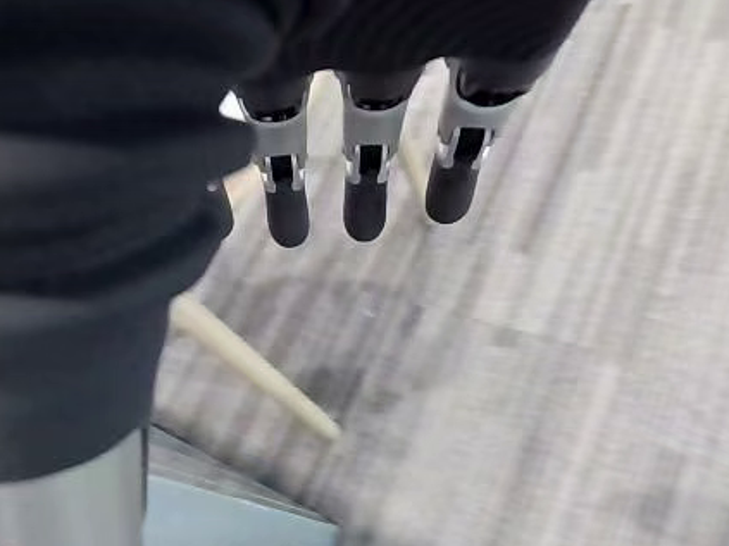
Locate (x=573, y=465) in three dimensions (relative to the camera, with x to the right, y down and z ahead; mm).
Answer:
(222, 210, 619)

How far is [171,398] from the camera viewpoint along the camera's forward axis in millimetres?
833

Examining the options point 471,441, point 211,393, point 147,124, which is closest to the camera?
point 147,124

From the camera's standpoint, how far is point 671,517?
1.889 feet

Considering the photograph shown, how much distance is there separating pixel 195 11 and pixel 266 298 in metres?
0.838

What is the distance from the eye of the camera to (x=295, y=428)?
73.7 cm

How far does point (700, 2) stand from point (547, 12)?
101.1 cm

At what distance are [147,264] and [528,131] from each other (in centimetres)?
88.5

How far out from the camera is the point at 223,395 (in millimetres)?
805

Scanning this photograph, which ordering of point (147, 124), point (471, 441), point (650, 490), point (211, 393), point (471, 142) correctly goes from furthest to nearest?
1. point (211, 393)
2. point (471, 441)
3. point (650, 490)
4. point (471, 142)
5. point (147, 124)

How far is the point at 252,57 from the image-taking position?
0.060m

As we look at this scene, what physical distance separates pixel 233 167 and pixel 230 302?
85.9cm

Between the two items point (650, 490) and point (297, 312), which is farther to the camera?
point (297, 312)

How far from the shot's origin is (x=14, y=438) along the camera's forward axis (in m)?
0.066

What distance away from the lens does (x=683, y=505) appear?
57.8 centimetres

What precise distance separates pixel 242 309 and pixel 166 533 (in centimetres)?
53.5

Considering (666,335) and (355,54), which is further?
(666,335)

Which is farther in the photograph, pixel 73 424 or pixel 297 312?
pixel 297 312

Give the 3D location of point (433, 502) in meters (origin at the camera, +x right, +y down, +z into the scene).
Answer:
(0.079, 0.266, 0.635)

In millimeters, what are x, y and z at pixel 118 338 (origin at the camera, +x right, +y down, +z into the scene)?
(-32, 8, 66)

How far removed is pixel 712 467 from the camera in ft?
1.939

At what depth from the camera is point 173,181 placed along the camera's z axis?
0.059 meters
